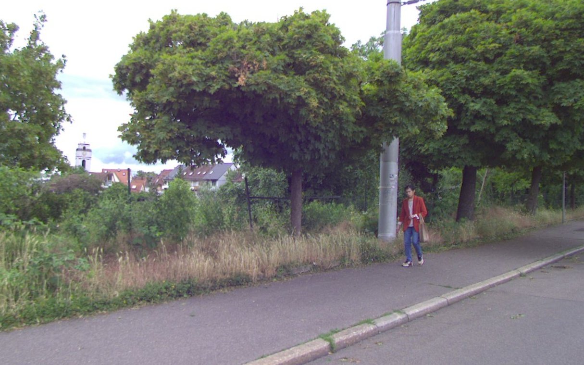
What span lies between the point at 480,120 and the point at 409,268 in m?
4.61

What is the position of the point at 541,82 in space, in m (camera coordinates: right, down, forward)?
(5.64, -2.19, 11.89)

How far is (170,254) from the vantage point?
7.11m

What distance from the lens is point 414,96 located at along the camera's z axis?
27.5ft

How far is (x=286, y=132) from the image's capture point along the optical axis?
25.6ft

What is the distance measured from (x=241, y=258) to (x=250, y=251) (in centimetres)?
22

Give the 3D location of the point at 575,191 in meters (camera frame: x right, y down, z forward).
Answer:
(14.92, 0.45, 27.90)

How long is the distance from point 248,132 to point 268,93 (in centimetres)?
160

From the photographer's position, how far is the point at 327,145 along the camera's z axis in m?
8.32

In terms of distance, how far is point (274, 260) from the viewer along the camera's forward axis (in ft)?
25.7

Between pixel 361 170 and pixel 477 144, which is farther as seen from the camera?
pixel 361 170

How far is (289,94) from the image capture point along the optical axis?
246 inches

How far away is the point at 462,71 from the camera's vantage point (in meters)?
12.7

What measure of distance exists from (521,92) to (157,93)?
8772mm

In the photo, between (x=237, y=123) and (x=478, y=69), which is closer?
(x=237, y=123)

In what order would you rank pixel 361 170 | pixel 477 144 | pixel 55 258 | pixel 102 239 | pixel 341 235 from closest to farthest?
pixel 55 258, pixel 102 239, pixel 341 235, pixel 477 144, pixel 361 170

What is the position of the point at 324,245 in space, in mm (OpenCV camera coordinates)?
(592, 1146, 9164)

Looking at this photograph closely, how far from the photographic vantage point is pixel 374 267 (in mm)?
9049

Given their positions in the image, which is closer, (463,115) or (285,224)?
(285,224)

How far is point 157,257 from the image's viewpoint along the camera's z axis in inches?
262

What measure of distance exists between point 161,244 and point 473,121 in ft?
26.9

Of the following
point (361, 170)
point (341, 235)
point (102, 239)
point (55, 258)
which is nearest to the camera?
point (55, 258)

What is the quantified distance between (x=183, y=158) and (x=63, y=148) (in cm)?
930
